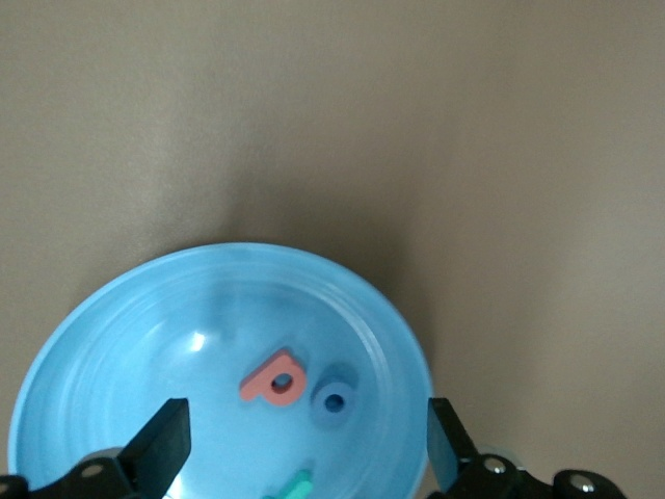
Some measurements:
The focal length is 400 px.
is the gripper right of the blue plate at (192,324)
Yep

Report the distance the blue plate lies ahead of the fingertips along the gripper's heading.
4.1 cm

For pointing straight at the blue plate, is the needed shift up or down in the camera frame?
Up

